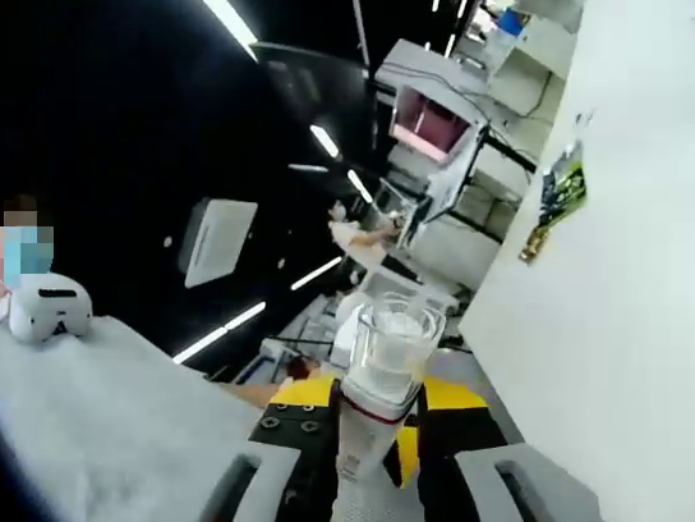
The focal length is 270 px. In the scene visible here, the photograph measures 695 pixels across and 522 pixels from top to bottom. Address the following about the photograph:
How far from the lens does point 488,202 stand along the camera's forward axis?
2.117 m

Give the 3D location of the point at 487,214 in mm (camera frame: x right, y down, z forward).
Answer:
(1241, -418, 2159)

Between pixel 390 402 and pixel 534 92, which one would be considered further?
pixel 534 92

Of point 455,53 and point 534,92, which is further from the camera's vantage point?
point 455,53

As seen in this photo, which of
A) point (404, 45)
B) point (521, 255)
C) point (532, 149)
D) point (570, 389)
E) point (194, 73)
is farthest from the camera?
point (404, 45)

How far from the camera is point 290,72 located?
60.3 centimetres

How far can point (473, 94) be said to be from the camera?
123.73 inches

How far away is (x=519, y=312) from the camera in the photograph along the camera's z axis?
1.009 ft

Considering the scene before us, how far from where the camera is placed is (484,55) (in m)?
2.249

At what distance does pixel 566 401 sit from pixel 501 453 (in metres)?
0.198

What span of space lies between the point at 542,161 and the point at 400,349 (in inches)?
21.28

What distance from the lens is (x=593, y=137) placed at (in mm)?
248

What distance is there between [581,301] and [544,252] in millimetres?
128

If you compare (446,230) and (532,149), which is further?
(532,149)

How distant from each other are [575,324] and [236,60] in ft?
9.065

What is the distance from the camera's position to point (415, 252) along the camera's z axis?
1702mm

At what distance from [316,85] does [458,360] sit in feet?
2.433

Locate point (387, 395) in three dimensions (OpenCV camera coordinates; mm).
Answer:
(15, 54, 97)

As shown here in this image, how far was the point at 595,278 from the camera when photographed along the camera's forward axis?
0.184 metres

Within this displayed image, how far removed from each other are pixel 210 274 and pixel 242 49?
2.399 m

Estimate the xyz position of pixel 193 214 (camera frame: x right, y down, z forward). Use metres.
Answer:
(-1.556, -0.452, 2.371)

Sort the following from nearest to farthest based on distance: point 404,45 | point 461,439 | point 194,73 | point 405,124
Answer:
point 461,439 < point 405,124 < point 194,73 < point 404,45

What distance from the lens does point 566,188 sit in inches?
11.52
